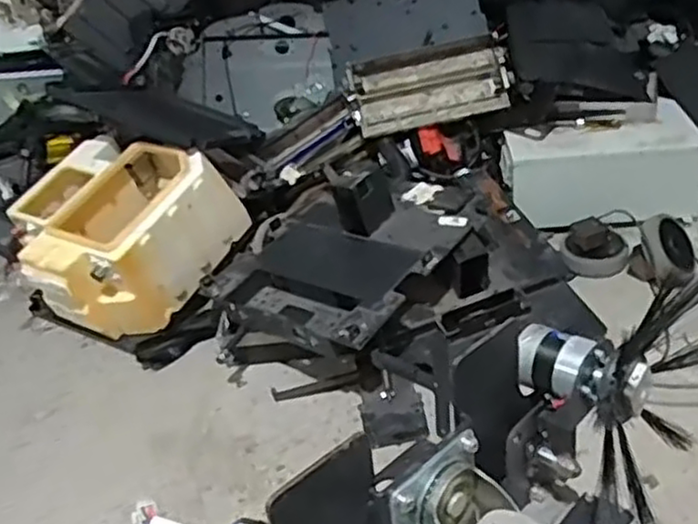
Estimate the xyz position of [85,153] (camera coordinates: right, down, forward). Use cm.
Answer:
(-59.8, -24.6, 168.9)

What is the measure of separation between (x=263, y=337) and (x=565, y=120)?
83.7cm

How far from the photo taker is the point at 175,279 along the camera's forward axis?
154.3cm

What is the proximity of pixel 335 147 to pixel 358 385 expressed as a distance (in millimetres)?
687

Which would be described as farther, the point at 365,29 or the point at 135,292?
the point at 365,29

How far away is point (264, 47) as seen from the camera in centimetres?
195.5

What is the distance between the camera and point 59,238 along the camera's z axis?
1.502 m

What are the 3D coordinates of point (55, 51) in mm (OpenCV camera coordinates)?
(-740, -532, 1882)

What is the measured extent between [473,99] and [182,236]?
2.485 ft

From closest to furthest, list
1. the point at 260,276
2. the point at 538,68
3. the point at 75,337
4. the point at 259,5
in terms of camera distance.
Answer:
the point at 260,276
the point at 75,337
the point at 538,68
the point at 259,5

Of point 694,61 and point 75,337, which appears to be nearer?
point 75,337

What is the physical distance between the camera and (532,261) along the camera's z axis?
142.8 centimetres

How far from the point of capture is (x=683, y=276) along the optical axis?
1.405 metres

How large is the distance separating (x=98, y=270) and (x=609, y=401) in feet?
3.743

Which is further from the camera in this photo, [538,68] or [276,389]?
[538,68]

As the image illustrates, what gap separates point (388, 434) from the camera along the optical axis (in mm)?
1246

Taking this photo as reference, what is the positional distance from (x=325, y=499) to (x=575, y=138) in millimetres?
1325

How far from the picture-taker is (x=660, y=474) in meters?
1.109

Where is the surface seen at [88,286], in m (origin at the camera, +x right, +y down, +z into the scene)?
(-0.518, 0.048, 1.477)

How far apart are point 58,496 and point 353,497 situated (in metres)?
0.971

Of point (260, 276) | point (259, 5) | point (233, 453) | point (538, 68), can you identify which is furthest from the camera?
point (259, 5)

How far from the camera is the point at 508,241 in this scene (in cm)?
146.7

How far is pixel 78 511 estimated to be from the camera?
1.240 metres
